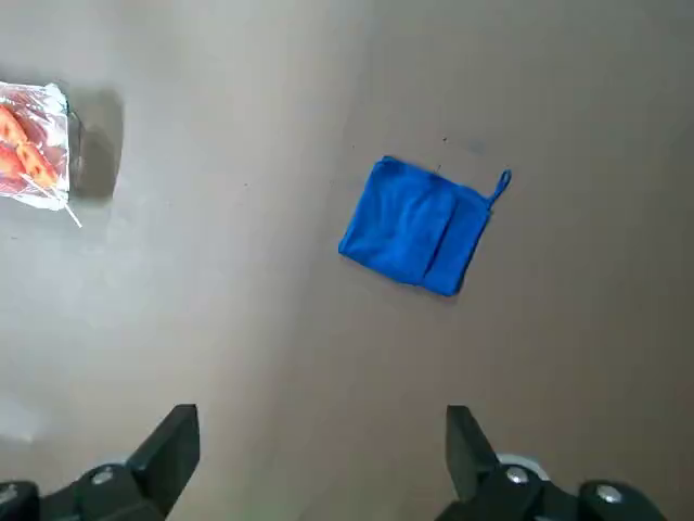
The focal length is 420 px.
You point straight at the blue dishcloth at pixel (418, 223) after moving 100 mm right and 59 mm up.
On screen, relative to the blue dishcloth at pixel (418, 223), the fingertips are lower.
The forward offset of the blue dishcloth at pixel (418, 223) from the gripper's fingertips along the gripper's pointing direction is 420 mm.
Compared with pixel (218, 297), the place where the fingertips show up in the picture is lower.
